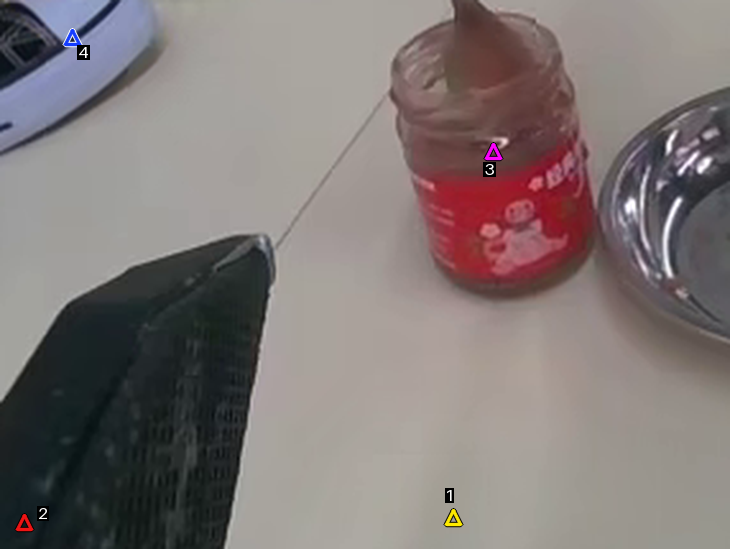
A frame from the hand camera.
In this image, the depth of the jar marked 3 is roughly 317 mm.
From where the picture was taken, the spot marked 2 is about 63 mm away.
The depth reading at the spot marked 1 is 290 mm.
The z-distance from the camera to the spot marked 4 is 553 mm.
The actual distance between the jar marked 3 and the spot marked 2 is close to 267 mm.
